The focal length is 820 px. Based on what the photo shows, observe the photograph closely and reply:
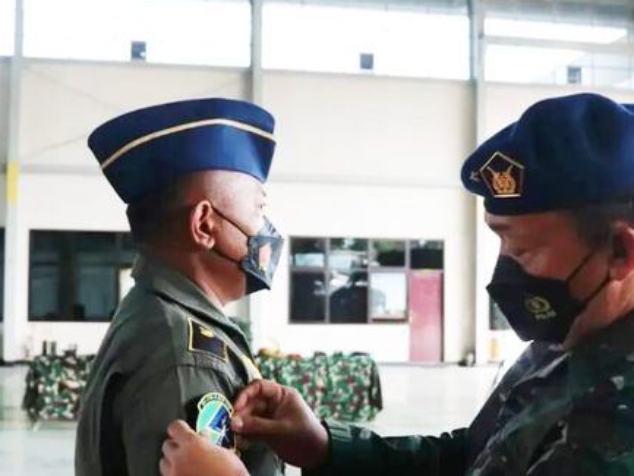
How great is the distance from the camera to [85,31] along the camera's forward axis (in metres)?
15.3

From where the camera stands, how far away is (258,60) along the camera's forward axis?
1531 centimetres

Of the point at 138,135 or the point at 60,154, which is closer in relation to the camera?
the point at 138,135

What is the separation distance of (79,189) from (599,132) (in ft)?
47.4

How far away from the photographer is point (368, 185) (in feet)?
51.9

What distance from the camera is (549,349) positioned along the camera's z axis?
135 cm

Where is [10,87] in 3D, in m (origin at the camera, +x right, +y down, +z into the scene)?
(-5.44, -2.68, 14.53)

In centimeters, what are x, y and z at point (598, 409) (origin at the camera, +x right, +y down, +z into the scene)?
(33, 20, 99)

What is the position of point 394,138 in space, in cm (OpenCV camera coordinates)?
(149, -191, 1601)

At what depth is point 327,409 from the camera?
9.01 m

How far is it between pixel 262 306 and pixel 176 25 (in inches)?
218

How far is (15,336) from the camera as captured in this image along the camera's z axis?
46.9 ft

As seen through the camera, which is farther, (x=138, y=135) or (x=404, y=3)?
(x=404, y=3)

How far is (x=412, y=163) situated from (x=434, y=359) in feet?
12.5

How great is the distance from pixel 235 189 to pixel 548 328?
0.53 m

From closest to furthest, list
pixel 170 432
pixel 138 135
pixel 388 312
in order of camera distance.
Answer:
1. pixel 170 432
2. pixel 138 135
3. pixel 388 312

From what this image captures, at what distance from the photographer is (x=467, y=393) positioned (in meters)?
11.6

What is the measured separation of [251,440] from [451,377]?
42.0ft

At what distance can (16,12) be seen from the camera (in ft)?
48.0

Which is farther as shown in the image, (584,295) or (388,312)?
(388,312)

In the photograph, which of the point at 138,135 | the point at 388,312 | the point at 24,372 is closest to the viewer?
the point at 138,135

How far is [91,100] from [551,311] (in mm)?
14606

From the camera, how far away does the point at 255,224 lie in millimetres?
1347
